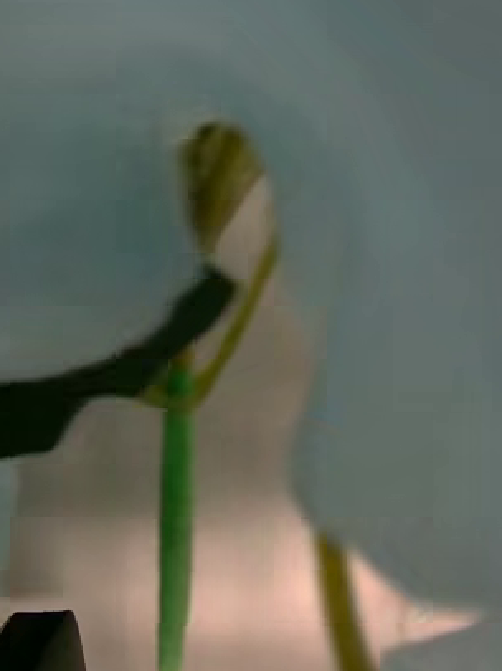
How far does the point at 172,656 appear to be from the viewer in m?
0.122

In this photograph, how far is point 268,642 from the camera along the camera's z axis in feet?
0.399

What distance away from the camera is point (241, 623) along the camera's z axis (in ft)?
0.394

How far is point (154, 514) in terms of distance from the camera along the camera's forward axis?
0.113m

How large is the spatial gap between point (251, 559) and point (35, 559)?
37 mm

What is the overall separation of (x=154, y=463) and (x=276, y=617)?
0.123ft

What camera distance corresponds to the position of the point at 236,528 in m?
0.114

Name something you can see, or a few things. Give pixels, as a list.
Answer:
- green stalk (179, 519)

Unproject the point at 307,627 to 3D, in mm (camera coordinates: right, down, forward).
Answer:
(11, 54, 121)

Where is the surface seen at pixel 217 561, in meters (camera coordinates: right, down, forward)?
(-0.006, 0.040, 0.116)

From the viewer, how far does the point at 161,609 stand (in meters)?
0.119

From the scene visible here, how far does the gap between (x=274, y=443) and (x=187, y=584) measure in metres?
0.031

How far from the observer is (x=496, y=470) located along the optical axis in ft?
0.364

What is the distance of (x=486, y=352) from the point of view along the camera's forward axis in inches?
4.12

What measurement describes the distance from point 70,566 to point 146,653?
23mm
